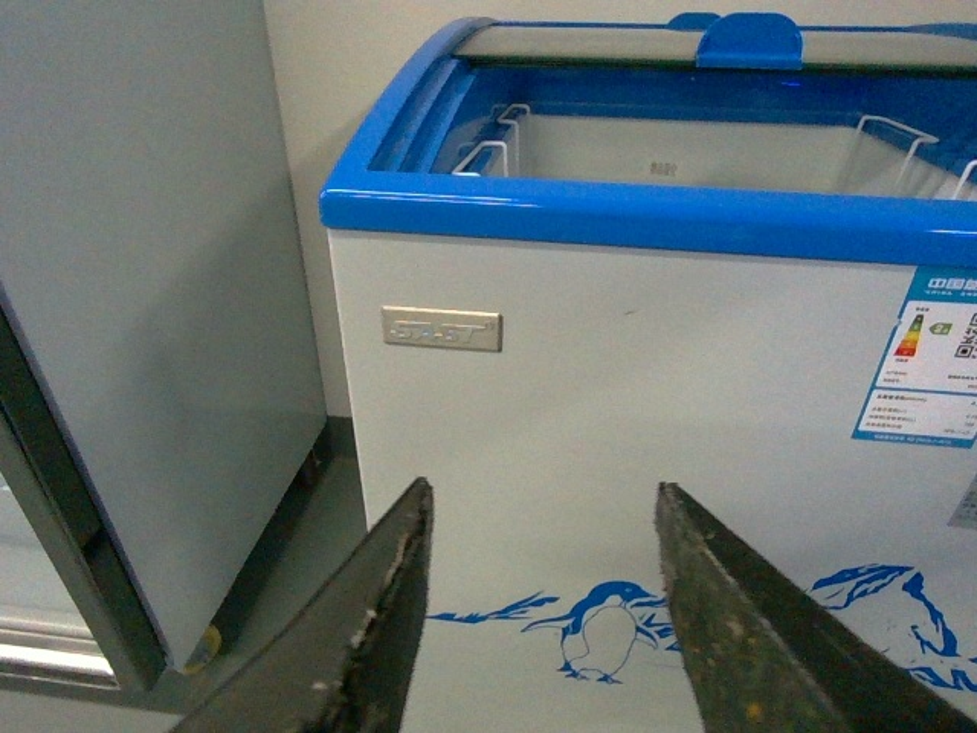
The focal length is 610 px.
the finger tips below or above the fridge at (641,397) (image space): below
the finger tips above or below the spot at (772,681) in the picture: above
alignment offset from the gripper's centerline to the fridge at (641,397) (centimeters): right: 8.2, down: 12.2
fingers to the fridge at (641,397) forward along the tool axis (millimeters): 226
